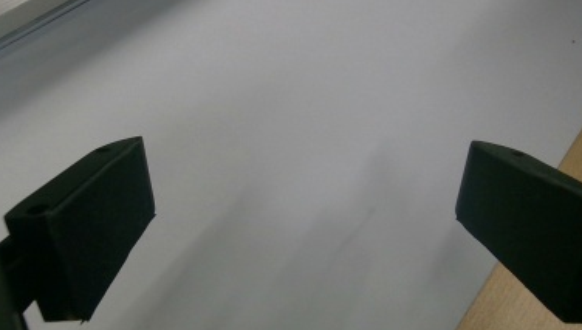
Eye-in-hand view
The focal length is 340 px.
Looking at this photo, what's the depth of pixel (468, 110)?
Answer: About 157 mm from the camera.
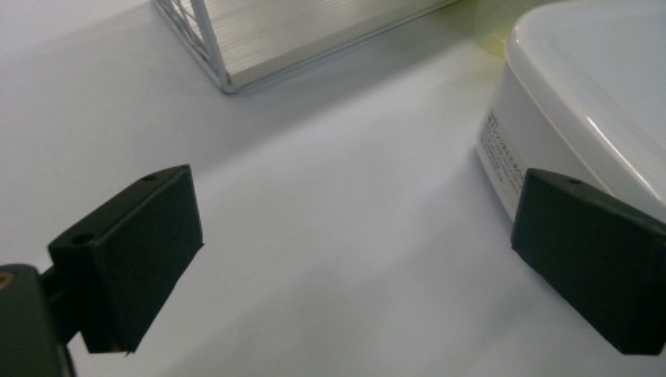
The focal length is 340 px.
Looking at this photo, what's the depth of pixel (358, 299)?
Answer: About 132 mm from the camera.
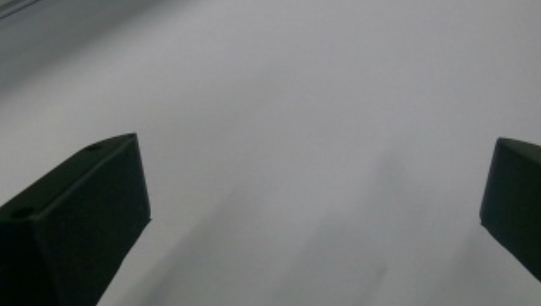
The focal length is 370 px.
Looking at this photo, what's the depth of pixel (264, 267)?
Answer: About 118 mm from the camera.
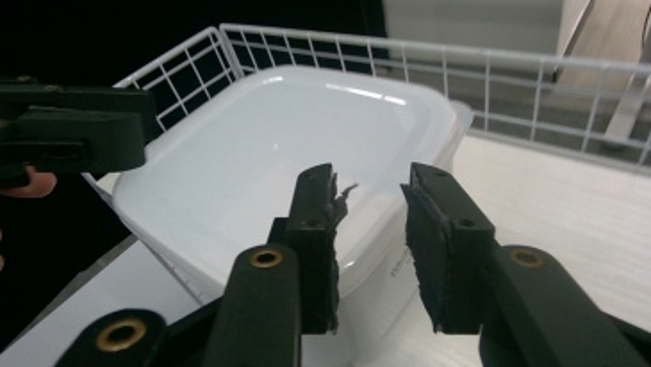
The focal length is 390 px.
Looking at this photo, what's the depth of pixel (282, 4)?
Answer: About 1318 mm from the camera.
